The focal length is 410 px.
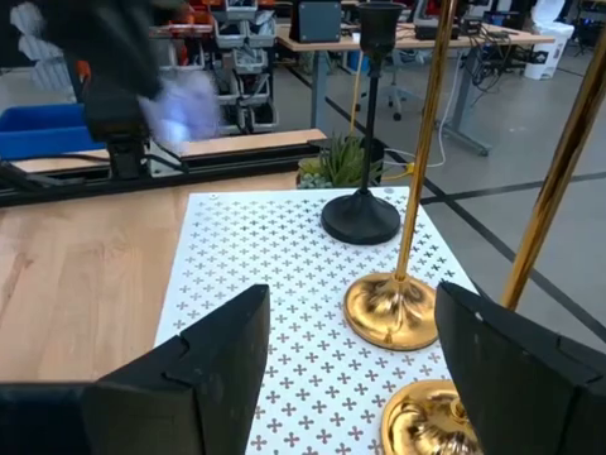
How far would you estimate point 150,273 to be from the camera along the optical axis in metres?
0.502

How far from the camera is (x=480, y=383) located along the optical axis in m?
0.082

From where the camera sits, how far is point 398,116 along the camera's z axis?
130.64 inches

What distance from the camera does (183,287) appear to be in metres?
0.282

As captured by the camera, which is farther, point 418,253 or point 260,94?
point 260,94

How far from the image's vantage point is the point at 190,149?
76.4cm

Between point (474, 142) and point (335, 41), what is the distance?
126.9 cm

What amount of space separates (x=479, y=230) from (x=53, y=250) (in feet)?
6.319

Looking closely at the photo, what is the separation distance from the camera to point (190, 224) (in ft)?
1.140

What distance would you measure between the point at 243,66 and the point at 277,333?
2.147 m

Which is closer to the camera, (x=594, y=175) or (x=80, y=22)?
(x=80, y=22)

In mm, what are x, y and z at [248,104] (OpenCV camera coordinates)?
(-303, -681, 2270)

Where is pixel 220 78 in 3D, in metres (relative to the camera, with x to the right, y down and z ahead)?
(-0.449, -0.807, 2.234)

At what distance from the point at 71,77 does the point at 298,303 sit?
2.636 meters

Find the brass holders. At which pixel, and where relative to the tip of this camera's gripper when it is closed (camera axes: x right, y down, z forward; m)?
(393,310), offset (0.043, 0.032, 0.144)

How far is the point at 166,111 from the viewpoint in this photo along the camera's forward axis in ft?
0.928

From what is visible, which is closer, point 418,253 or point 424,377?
point 424,377

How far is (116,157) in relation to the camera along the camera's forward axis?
64.0cm
